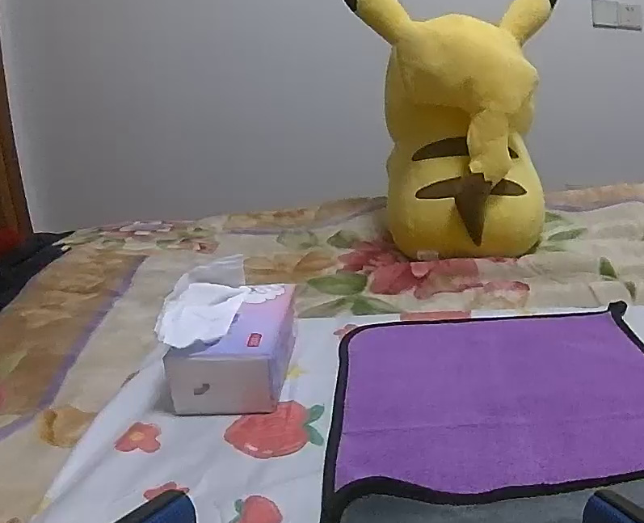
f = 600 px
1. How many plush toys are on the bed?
One
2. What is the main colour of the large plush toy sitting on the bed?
Yellow
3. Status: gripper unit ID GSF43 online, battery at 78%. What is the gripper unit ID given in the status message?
GSF43
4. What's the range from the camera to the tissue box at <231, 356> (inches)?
18.8 in
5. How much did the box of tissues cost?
The photo doesn't show what the tissues cost, so I can't tell.
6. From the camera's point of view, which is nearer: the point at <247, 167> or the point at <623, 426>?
The point at <623, 426>
